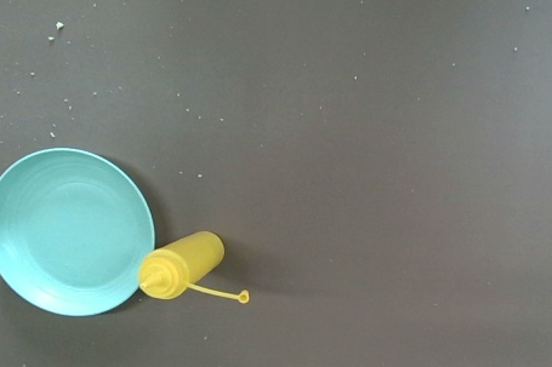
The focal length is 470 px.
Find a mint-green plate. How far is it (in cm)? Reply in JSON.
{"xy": [70, 234], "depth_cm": 56.2}
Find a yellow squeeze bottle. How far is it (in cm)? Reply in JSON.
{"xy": [172, 268], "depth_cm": 42.2}
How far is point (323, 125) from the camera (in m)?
0.548
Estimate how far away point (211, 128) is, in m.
0.548
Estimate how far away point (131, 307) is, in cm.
58.4
